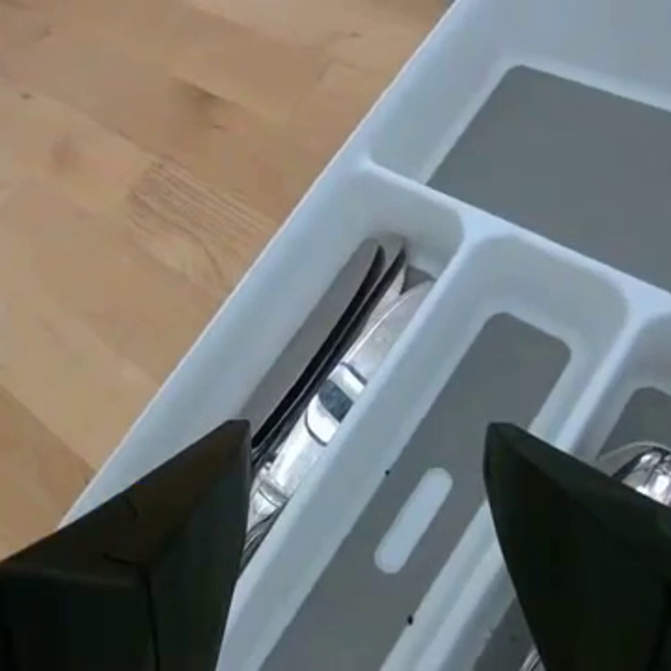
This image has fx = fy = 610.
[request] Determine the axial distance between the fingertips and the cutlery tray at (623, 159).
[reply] about 17.1 centimetres
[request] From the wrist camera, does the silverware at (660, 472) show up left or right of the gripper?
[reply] right
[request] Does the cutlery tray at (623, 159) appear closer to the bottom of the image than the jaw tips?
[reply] no
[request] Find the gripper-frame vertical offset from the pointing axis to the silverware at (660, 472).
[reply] down: 4.2 centimetres
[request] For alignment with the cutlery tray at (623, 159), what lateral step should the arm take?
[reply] right: 12.1 centimetres
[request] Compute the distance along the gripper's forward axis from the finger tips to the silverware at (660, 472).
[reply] about 5.5 centimetres
